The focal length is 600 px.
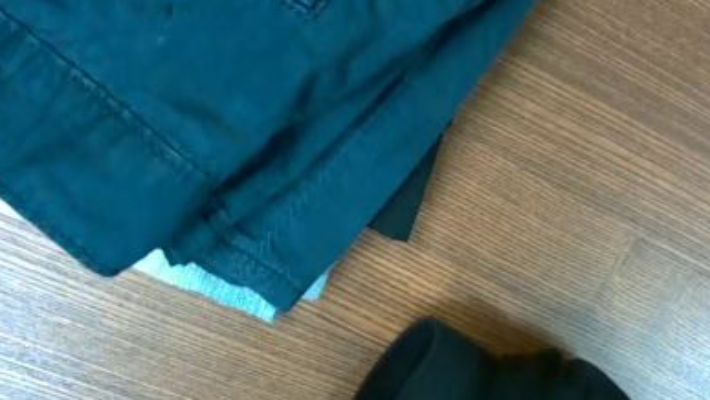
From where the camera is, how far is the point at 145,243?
16.9cm

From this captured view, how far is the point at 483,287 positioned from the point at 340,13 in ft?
0.474

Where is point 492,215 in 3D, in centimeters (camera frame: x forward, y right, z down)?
(26.1, 6.2, 0.7)

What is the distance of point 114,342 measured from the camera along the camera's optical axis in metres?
0.254

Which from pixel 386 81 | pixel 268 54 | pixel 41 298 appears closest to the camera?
pixel 268 54

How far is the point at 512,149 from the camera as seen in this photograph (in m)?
0.258

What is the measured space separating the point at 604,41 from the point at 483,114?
6.3 centimetres

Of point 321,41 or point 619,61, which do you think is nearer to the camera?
point 321,41

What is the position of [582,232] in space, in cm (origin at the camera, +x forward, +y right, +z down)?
(26.5, 10.5, 1.5)

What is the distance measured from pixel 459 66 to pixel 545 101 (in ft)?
0.240

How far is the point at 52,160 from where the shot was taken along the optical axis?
0.168 m

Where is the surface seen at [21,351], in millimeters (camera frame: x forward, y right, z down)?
(252, -136, 62)

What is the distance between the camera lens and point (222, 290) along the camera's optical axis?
22.6cm

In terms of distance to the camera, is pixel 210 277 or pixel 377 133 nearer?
pixel 377 133

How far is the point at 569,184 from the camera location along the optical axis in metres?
0.262

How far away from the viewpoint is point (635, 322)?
0.273m

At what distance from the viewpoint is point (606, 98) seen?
259 millimetres

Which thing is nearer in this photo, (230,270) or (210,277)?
(230,270)

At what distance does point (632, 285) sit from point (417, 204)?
0.399 feet

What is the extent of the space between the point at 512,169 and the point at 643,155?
0.206 feet

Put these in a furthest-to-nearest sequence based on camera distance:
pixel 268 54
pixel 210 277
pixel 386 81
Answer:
pixel 210 277
pixel 386 81
pixel 268 54

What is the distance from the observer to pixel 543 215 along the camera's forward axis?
26.3 cm

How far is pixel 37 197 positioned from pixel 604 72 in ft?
0.728
